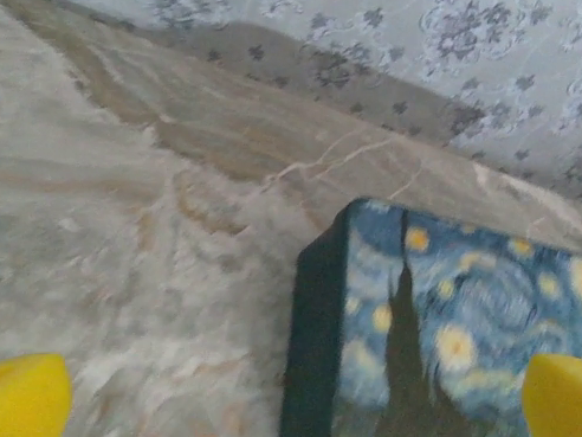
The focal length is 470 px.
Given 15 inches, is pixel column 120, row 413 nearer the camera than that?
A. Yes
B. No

A

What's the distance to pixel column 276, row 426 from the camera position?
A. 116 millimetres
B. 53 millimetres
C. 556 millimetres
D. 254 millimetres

D

